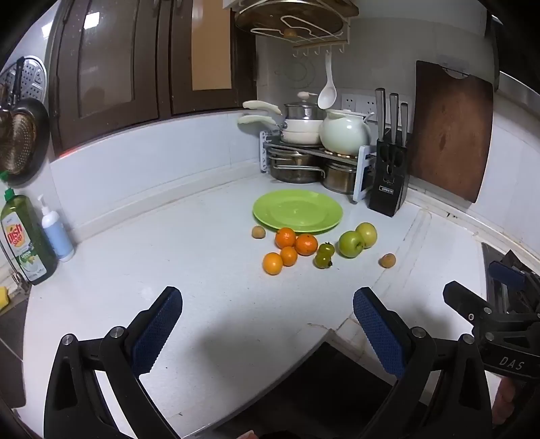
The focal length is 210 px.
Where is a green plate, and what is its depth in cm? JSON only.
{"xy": [302, 211], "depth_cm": 52.1}
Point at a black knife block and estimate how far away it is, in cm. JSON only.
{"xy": [390, 183], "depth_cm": 47.2}
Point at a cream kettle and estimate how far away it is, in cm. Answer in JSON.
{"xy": [344, 131], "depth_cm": 49.0}
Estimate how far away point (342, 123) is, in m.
0.483
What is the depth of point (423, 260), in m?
0.348
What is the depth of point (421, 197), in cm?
54.9
